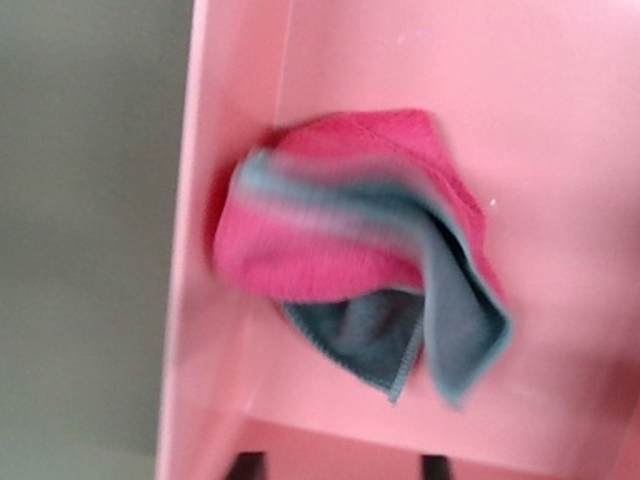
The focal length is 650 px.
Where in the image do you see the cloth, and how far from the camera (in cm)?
(359,255), 28.1 cm

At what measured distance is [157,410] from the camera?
0.379 meters

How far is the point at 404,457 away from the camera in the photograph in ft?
1.171

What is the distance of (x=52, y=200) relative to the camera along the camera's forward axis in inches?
13.58

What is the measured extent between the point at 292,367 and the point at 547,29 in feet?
0.707

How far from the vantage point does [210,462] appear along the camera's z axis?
325 millimetres

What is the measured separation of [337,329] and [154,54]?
0.521 ft

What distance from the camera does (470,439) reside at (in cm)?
35.7

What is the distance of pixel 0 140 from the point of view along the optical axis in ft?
1.109

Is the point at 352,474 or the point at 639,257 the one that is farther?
the point at 352,474

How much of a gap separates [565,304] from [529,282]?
0.077 feet

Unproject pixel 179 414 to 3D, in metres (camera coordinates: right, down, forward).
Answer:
(-0.058, 0.072, 0.272)

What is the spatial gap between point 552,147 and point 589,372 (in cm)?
12.6

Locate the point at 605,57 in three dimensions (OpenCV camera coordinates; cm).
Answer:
(13.0, -8.3, 28.3)

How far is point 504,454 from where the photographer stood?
357 millimetres

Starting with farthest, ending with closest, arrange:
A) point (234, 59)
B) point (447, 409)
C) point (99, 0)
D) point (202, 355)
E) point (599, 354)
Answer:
point (447, 409) > point (599, 354) > point (99, 0) > point (202, 355) > point (234, 59)

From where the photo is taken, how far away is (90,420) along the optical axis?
1.271 feet

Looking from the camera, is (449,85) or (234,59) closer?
(234,59)
